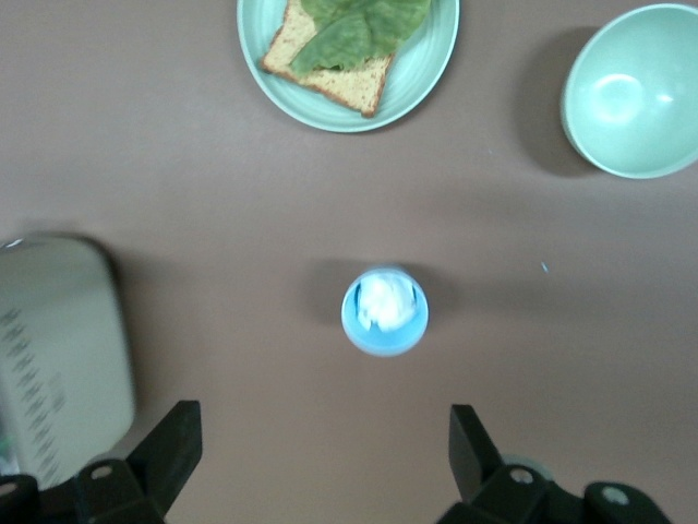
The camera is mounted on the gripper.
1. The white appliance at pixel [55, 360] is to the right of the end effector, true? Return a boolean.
false
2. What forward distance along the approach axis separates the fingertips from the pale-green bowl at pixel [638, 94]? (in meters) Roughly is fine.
0.24 meters
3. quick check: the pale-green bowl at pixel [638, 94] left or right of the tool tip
right
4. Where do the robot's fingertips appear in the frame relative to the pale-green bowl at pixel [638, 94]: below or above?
below
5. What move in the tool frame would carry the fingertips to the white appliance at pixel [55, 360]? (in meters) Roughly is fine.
0.26 meters to the left, then 0.04 meters down, then 0.21 meters forward
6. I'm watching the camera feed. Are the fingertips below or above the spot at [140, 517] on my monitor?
above
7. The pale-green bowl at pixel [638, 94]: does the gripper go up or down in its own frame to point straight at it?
up
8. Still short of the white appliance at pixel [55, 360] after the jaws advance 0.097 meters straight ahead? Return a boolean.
true
